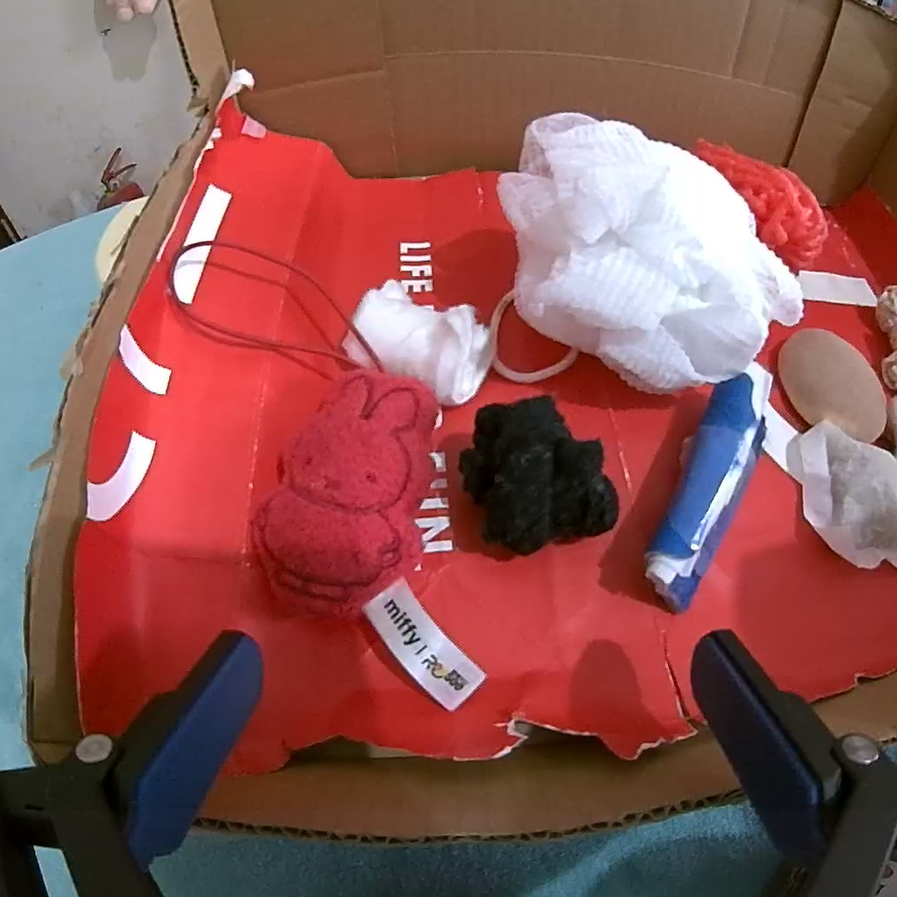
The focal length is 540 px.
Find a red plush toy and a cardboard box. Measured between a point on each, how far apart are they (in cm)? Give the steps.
Red plush toy: at (334, 534), depth ≈ 12.6 cm
Cardboard box: at (408, 40), depth ≈ 17.1 cm
Gap across the image ≈ 19.9 cm
Depth gap = 17.1 - 12.6 = 4.5 cm
Distance = sqrt(gap across the image^2 + depth gap^2) = sqrt(19.9^2 + 4.5^2) = 20.4 cm
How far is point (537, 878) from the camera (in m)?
0.118
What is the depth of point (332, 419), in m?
0.140
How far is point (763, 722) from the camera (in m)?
0.075
